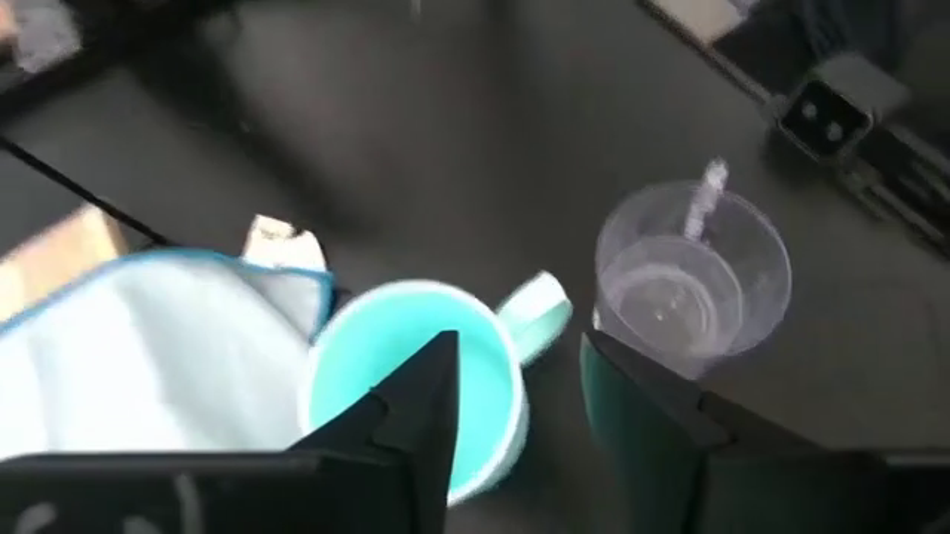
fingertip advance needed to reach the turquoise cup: 9.0 centimeters
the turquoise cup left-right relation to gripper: left
